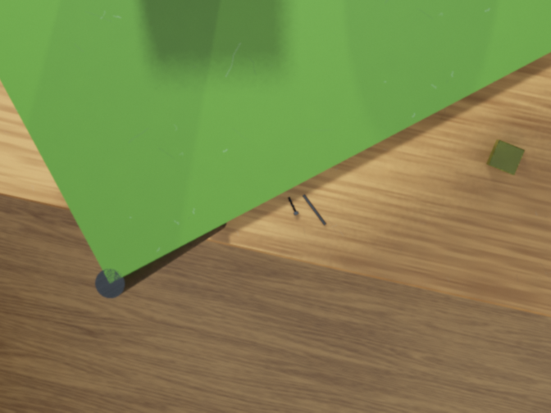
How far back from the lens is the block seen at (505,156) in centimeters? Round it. ~80 cm.
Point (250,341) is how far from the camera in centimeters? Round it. ~152 cm.
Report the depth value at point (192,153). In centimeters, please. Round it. ~52 cm.
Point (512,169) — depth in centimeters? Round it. ~80 cm.
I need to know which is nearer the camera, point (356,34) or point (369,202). Point (356,34).
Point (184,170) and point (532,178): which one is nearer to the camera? Point (184,170).
